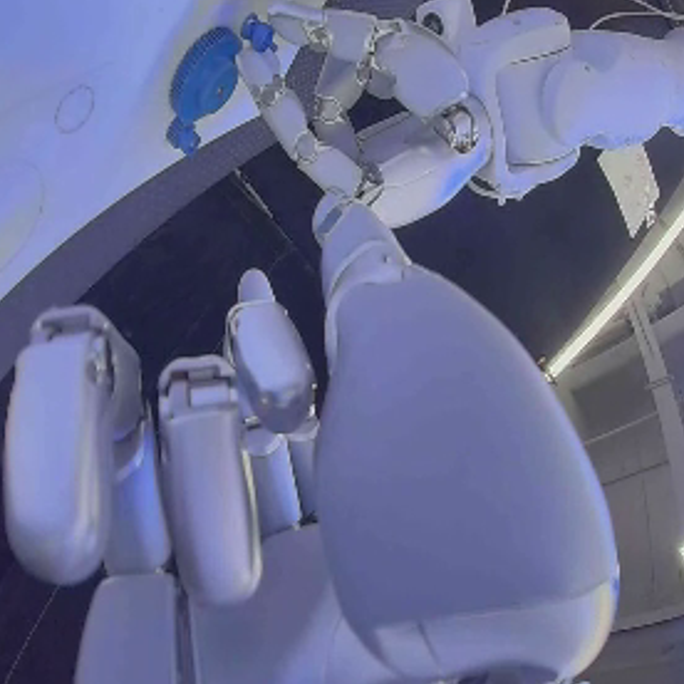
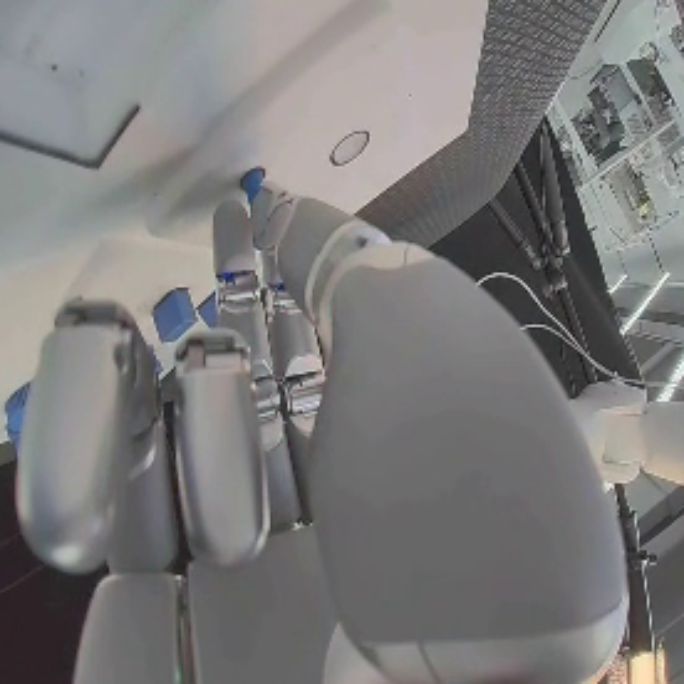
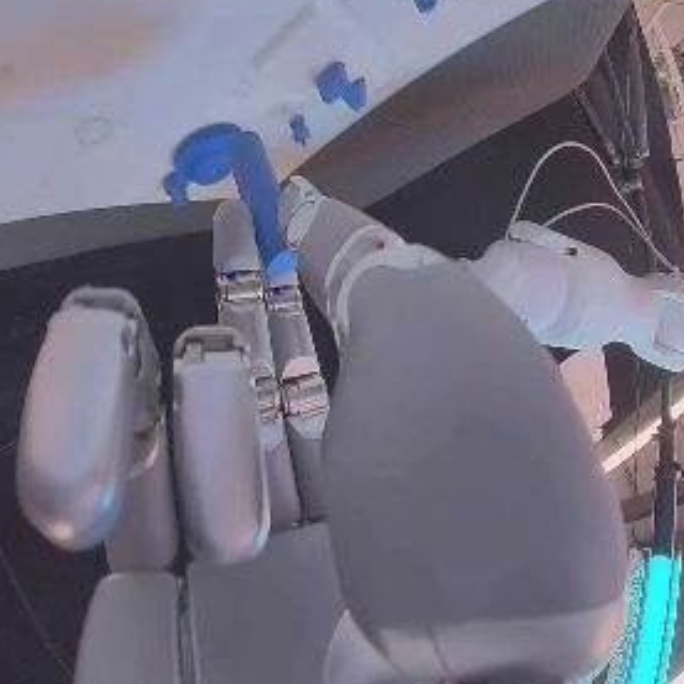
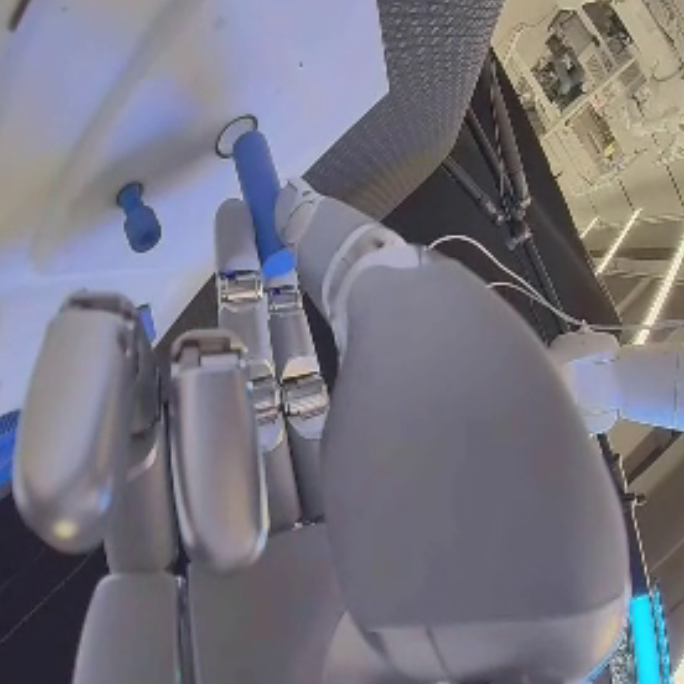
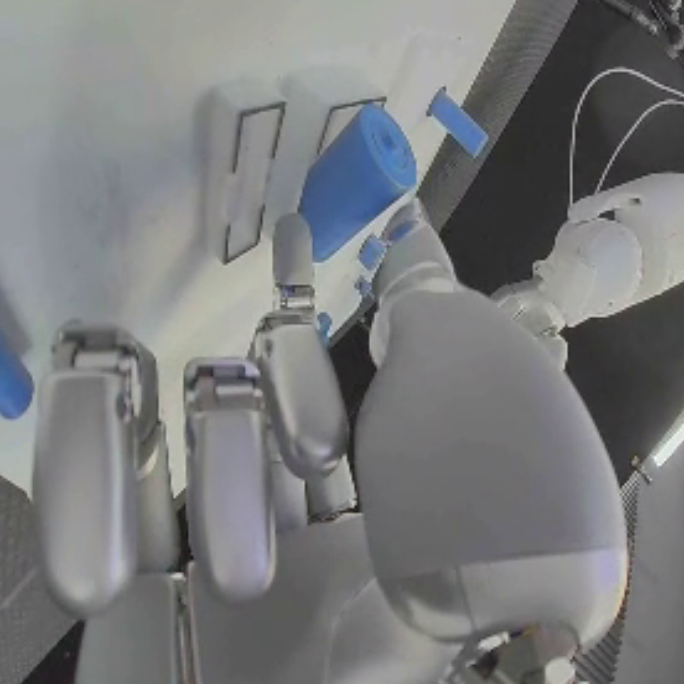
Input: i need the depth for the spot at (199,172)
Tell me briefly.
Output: Maybe 10.1 centimeters.
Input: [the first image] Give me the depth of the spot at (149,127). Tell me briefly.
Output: It's about 19.1 centimeters away.
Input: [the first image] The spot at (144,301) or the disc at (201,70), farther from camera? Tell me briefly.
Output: Looks like the spot at (144,301).
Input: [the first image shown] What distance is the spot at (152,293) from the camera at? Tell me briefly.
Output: 68.1 centimeters, roughly.
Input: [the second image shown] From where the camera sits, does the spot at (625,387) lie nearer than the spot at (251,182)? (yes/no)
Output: no
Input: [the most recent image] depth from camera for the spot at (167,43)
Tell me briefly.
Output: I'd say 6.3 centimeters.
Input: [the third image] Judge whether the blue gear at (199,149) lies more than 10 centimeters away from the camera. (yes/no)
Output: yes
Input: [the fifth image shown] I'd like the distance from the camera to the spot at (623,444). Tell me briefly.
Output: That's 88.9 centimeters.
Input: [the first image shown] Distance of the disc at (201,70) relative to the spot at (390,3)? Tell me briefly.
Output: 40.1 centimeters
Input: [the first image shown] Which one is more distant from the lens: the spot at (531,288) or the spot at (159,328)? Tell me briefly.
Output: Looks like the spot at (531,288).
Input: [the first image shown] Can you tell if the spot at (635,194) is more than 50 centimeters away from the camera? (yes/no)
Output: yes
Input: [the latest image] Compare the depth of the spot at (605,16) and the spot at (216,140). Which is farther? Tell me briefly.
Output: The spot at (605,16) is the farther one.
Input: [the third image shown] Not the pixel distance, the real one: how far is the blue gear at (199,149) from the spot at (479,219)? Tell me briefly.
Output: They're about 65.5 centimeters apart.
